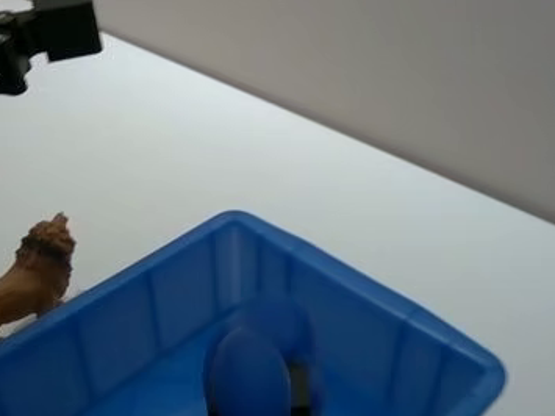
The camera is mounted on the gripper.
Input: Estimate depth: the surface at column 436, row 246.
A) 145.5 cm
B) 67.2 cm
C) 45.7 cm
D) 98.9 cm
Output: C) 45.7 cm
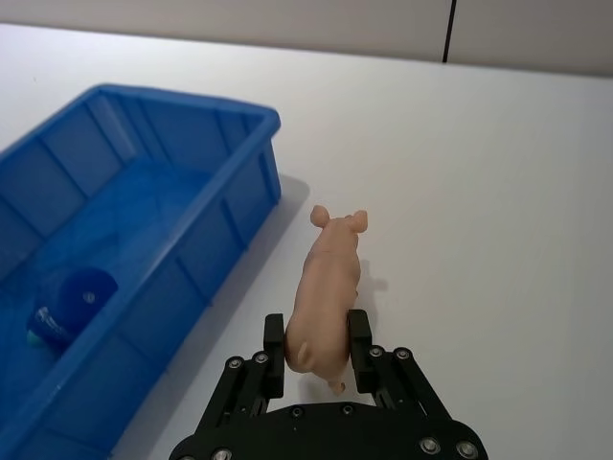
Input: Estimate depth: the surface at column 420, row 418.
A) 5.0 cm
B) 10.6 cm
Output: B) 10.6 cm
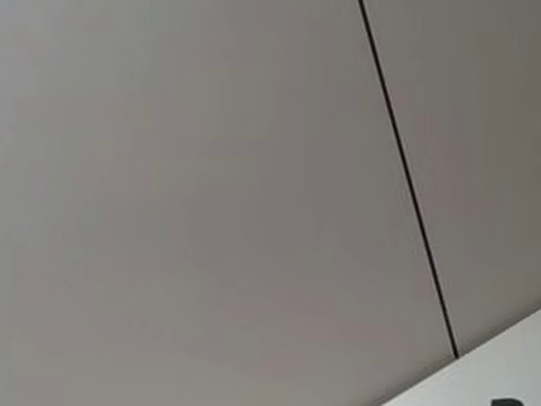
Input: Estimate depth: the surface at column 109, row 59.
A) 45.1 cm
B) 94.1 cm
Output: A) 45.1 cm
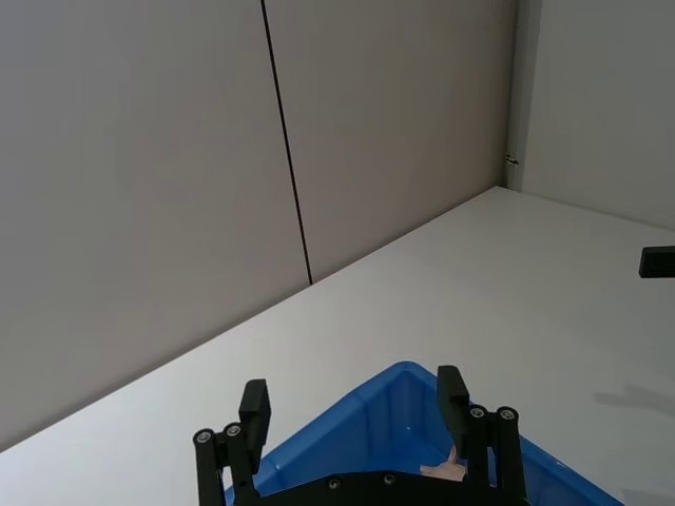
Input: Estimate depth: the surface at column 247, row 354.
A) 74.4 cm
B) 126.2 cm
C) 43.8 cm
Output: C) 43.8 cm
